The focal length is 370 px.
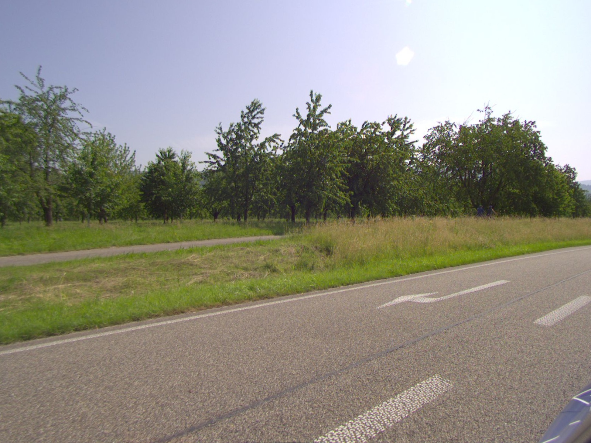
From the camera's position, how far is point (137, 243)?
14.2 m

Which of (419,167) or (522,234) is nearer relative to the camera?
(522,234)

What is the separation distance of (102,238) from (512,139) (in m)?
33.6

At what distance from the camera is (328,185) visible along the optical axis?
24174 mm

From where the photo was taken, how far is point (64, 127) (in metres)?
24.3

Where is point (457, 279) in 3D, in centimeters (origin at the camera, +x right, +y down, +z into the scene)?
(402, 139, 919)

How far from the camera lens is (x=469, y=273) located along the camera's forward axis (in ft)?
33.3

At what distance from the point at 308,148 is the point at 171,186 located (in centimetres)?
968

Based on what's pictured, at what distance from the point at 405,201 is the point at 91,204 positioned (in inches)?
1100

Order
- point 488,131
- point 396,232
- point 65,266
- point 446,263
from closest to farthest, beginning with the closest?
1. point 65,266
2. point 446,263
3. point 396,232
4. point 488,131

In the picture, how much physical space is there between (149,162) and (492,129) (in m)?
33.8

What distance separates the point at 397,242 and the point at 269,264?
634 cm

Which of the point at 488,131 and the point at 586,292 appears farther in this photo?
the point at 488,131

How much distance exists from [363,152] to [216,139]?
1167cm

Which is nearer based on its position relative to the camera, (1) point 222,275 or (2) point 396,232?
(1) point 222,275

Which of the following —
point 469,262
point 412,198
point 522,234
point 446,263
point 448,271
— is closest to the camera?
point 448,271

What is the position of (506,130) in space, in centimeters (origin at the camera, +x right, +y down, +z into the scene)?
(2269, -946, 3973)

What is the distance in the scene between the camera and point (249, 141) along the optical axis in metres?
29.1

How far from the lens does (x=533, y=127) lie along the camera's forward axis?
3204cm

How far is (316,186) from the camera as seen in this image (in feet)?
74.3

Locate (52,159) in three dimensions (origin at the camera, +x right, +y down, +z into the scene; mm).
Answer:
(-15728, -3867, 23419)

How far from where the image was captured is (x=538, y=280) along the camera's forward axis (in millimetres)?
9056

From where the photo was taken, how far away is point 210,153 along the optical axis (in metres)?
28.2
